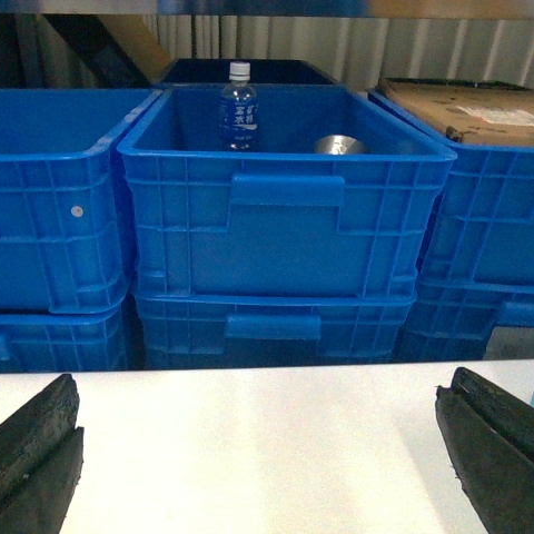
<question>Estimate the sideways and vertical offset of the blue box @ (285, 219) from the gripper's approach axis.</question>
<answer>5.2 cm to the right, then 10.3 cm down.</answer>
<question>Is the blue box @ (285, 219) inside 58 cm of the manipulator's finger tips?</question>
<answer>Yep.</answer>
